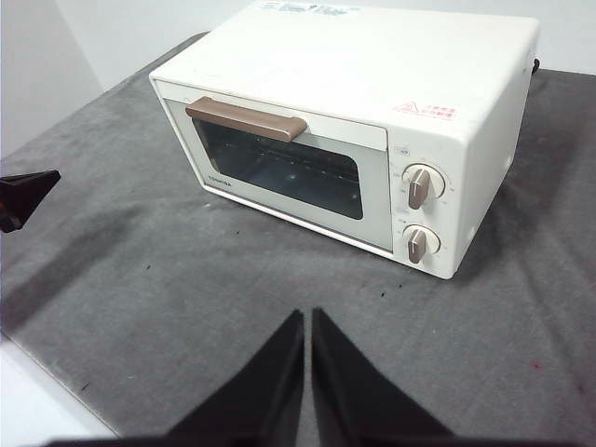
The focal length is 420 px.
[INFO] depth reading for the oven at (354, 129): 36 cm
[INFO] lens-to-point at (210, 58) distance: 47 cm
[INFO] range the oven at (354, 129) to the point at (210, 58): 21 cm
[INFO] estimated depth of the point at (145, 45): 127 cm
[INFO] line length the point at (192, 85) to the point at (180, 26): 82 cm
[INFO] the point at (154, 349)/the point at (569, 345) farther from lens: the point at (154, 349)
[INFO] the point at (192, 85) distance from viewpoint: 45 cm
